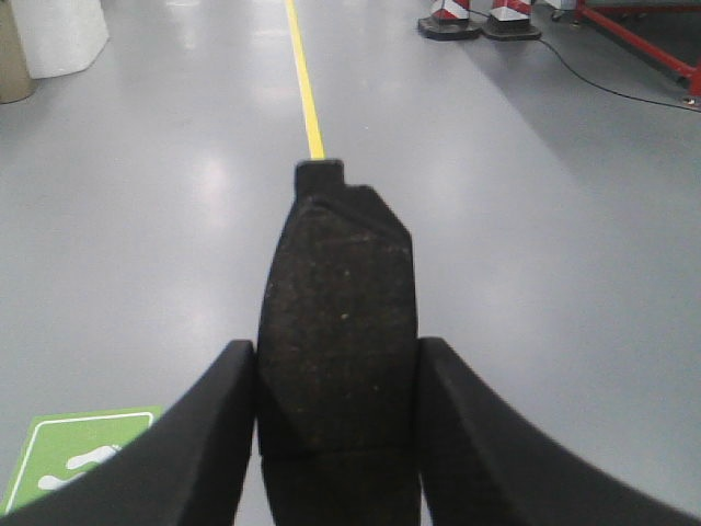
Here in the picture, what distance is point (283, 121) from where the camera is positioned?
248.5 centimetres

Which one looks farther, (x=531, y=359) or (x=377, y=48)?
(x=377, y=48)

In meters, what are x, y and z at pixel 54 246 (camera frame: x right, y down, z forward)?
(-0.909, 0.022, 1.741)

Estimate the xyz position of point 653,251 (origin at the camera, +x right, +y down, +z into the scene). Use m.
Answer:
(1.021, 0.040, 1.748)

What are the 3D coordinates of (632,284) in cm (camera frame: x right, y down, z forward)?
(88.5, 13.6, 162.0)

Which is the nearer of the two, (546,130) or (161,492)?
(161,492)

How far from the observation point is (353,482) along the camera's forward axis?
132 mm

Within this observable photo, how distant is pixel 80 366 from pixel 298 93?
1.800 m

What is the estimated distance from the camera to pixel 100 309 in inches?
59.52

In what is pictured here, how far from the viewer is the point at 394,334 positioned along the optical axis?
0.126 metres

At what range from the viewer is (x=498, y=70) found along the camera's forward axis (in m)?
3.033

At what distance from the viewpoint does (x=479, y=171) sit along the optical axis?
2137 mm

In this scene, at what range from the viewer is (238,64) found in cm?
307.3

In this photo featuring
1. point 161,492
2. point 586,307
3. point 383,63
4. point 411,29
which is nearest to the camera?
point 161,492

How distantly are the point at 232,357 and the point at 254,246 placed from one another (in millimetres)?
1653

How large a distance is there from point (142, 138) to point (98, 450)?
1.513 metres

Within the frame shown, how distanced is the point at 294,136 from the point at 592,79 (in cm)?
171.7

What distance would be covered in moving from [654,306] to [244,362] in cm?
172.5

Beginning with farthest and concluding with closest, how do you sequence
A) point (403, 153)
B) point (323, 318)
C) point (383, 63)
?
1. point (383, 63)
2. point (403, 153)
3. point (323, 318)

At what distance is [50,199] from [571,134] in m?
2.148

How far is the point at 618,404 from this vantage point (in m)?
1.282

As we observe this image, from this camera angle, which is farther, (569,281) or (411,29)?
(411,29)

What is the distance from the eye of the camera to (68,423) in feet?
3.978
